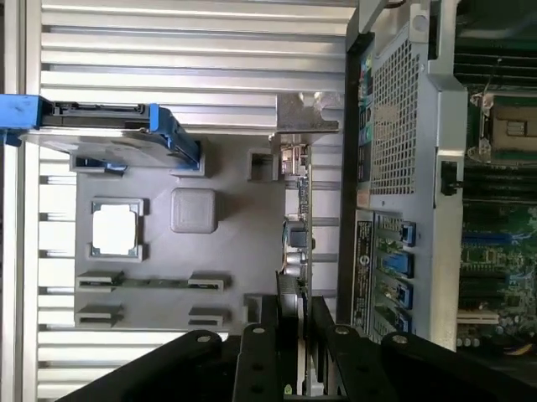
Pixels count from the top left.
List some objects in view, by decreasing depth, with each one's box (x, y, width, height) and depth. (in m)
green motherboard: [460, 202, 77, 132], 0.341 m
metal computer case: [347, 0, 120, 348], 0.210 m

